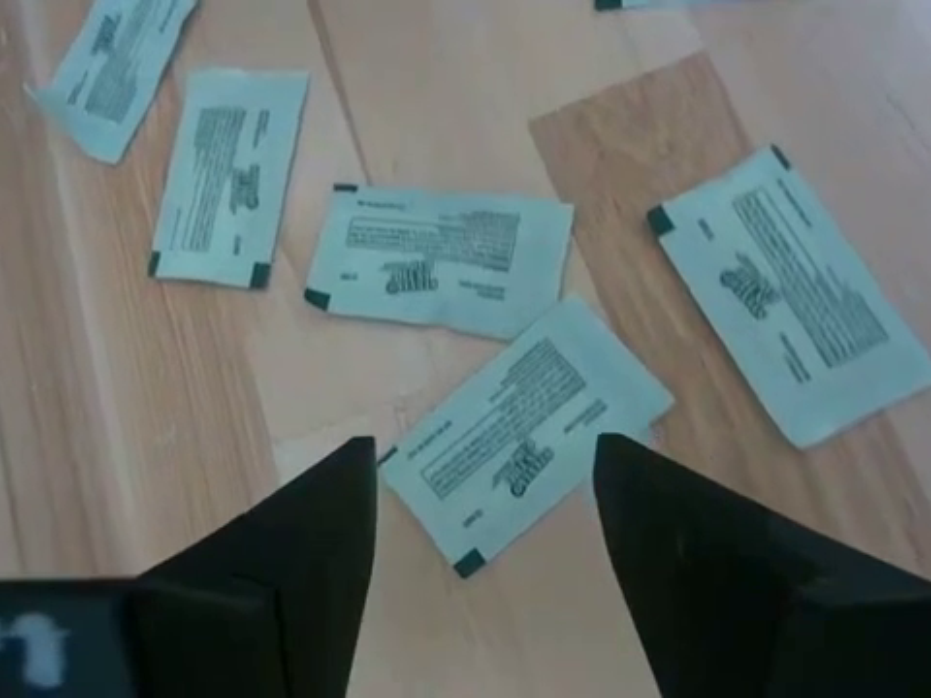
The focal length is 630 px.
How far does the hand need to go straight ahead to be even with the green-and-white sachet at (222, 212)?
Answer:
0.075 m
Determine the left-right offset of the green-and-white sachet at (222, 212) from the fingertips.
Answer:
left 0.068 m
